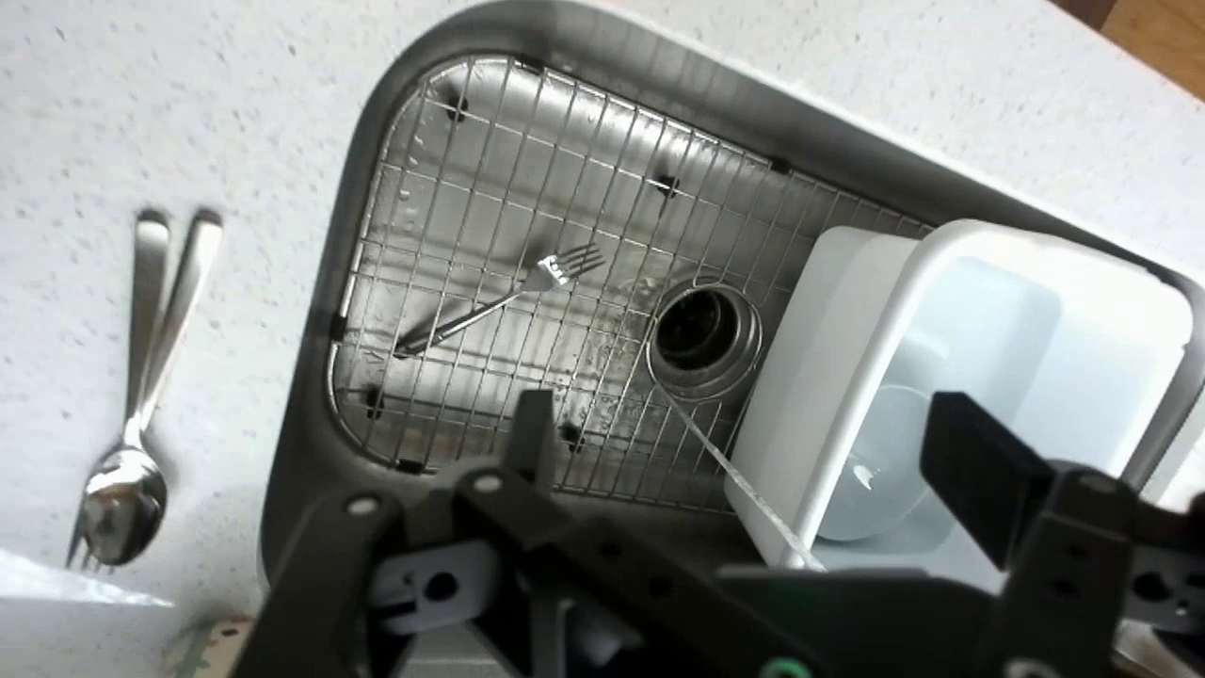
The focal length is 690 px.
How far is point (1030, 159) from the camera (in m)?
0.43
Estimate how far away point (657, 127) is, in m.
0.57
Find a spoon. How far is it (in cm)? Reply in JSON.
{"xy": [125, 504], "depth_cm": 31.0}
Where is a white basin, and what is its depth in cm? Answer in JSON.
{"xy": [819, 330], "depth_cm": 59.7}
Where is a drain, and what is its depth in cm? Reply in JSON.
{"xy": [701, 333], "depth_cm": 70.9}
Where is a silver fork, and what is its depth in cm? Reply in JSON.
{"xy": [551, 271], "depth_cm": 57.0}
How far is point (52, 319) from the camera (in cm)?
29.4
